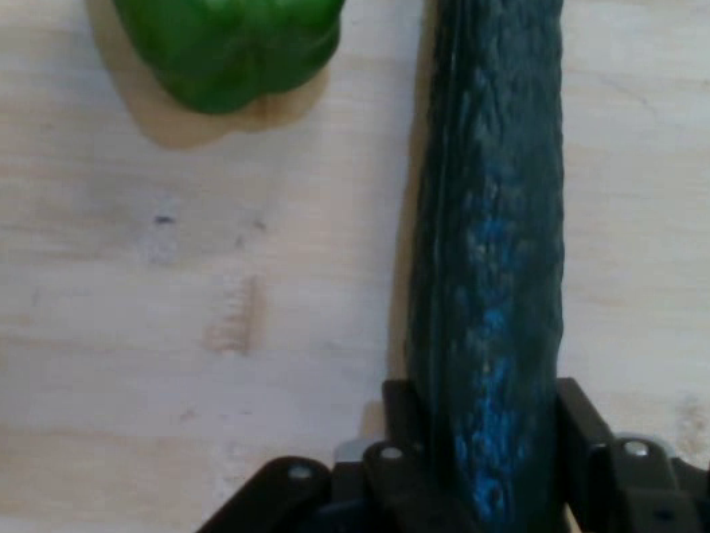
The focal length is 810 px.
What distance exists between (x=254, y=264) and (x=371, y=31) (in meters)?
0.080

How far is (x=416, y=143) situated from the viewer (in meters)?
0.239

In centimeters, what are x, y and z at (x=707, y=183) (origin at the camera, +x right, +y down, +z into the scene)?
(10.2, -2.4, 24.0)

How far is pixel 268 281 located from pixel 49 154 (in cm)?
7.6

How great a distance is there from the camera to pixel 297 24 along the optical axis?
19.9 cm

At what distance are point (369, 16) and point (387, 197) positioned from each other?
5.8cm

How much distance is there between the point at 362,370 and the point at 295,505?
0.101m

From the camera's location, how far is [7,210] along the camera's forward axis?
233 millimetres

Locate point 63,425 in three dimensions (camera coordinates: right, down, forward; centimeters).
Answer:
(-7.9, 4.3, 21.9)

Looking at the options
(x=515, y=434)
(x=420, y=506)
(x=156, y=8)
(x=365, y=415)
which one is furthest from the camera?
(x=365, y=415)

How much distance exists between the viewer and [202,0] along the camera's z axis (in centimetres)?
18.7

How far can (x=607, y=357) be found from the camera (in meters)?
0.227

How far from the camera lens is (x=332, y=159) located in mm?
240

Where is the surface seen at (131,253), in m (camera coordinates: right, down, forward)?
(-0.064, -0.004, 0.231)

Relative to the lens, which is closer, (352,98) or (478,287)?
(478,287)

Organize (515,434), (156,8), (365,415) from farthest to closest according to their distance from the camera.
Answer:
(365,415) → (156,8) → (515,434)

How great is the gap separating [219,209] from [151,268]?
2.6cm

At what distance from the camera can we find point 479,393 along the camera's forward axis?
0.156m

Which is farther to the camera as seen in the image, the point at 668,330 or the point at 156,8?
the point at 668,330

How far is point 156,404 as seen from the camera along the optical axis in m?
0.221

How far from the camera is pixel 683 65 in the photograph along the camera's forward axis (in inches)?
9.85
